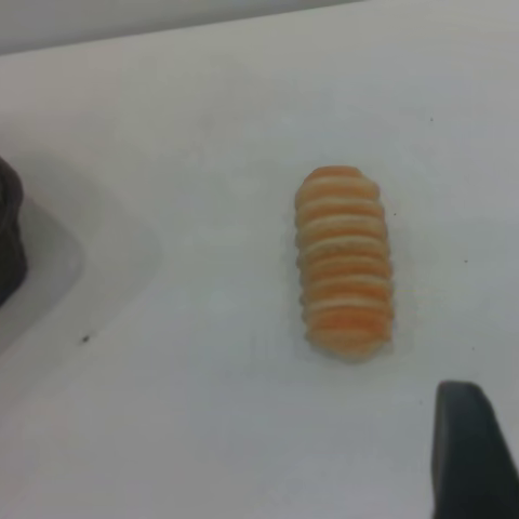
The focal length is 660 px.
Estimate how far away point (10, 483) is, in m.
0.421
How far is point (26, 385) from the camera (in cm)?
45.6
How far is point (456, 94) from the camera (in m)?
0.546
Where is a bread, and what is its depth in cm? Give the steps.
Pixel: (344, 261)
Opposite edges: (298, 265), (390, 259)
Span in pixels = sqrt((390 - 298)**2 + (265 - 259)**2) = 92 px
True span ~ 6.3 cm
Depth = focal length * true span / span in pixels = 660 * 6.3 / 92 = 45.2 cm
